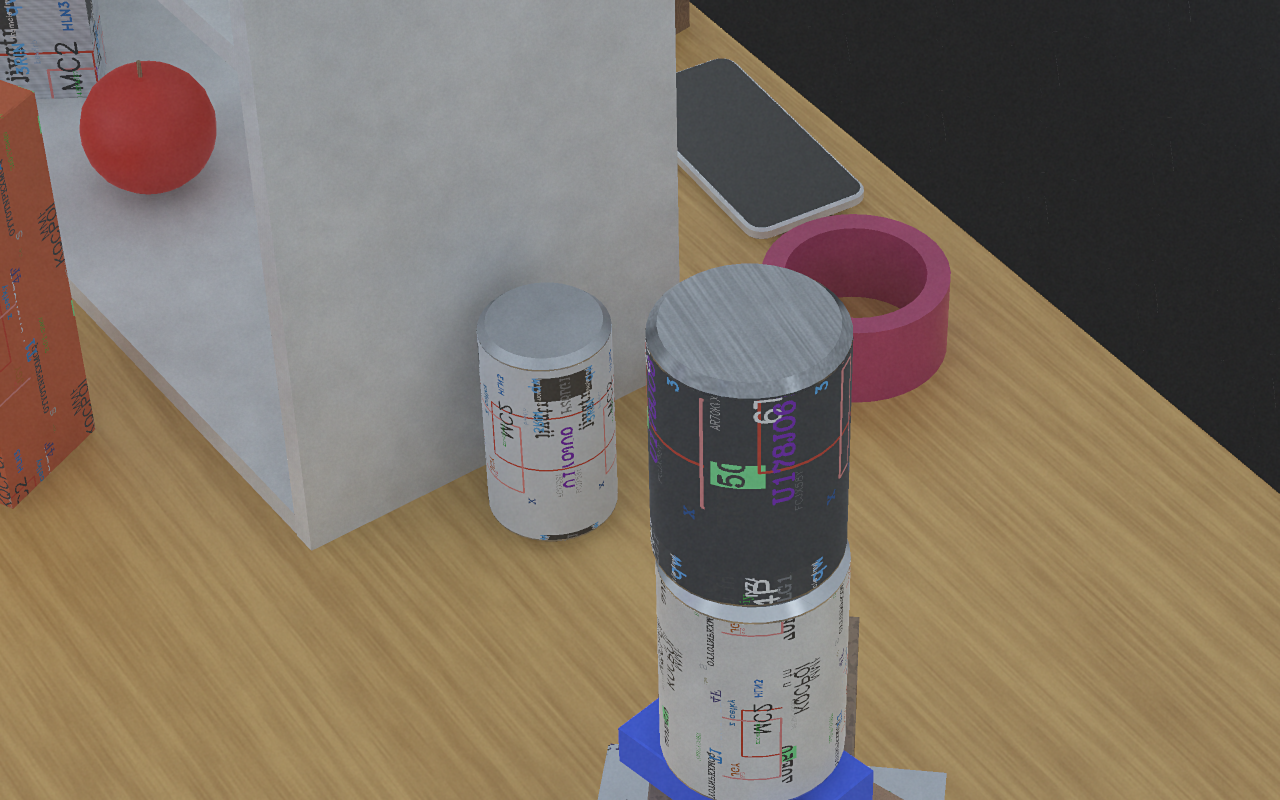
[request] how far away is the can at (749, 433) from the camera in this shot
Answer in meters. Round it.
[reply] Approximately 1.1 m.
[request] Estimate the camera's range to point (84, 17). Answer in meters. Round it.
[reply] Approximately 1.8 m.
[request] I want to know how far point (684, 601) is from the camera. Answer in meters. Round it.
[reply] Approximately 1.2 m.
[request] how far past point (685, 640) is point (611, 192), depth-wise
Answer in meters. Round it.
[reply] Approximately 0.4 m.
